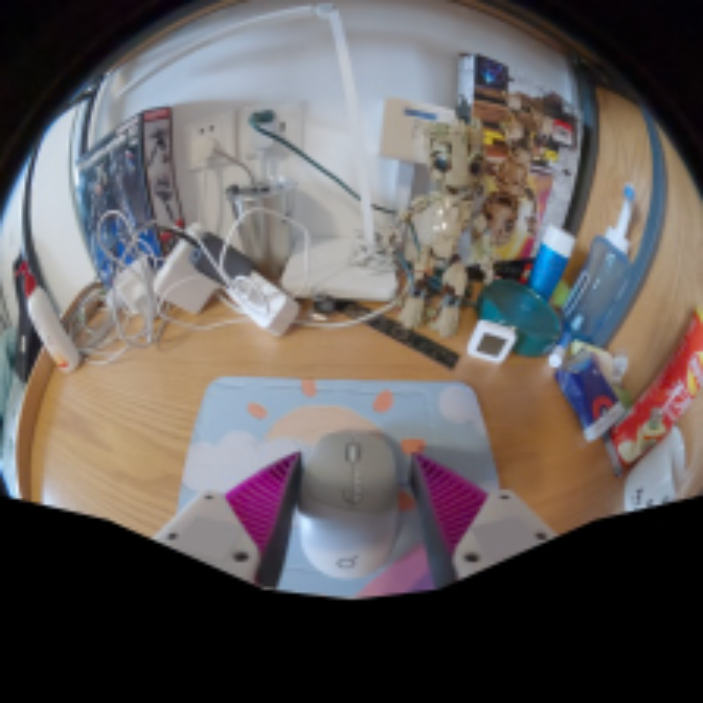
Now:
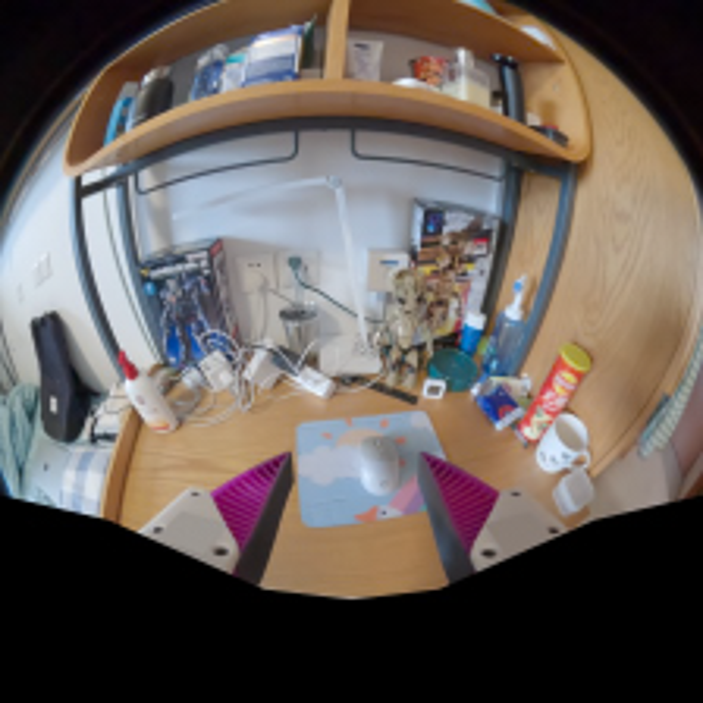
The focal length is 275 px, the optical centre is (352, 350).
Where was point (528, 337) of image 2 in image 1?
[633, 288]
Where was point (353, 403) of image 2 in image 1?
[327, 349]
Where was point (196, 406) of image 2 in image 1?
[104, 336]
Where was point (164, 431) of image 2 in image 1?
[65, 369]
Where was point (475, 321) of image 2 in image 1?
[560, 241]
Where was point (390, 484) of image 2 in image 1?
[364, 561]
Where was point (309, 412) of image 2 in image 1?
[244, 357]
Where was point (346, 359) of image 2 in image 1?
[334, 270]
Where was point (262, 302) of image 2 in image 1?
[214, 182]
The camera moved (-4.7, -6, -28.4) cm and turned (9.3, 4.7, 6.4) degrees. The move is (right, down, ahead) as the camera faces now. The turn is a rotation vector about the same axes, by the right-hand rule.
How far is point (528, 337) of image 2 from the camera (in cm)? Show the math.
Match in image 1: (633, 288)
Lens distortion: too large to triangulate
Depth by eye ≈ 51.9 cm
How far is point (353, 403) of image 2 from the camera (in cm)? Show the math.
Match in image 1: (327, 349)
Lens distortion: small
Corrected for the turn = (327, 349) rotated by (-9.3, -4.7, -6.4) degrees = (306, 398)
Shift in x = 306 − 353 = -47 px
Pixels from centre = 306 − 352 = -46 px
Depth = (focal length × move right − pixels from centre × move ahead) / shift = (275 × (-4.7) − (-46) × (-28.4)) / (-47) = (-1292.5 − 1306.4) / (-47) = -2598.9 / (-47) = 55.3 cm
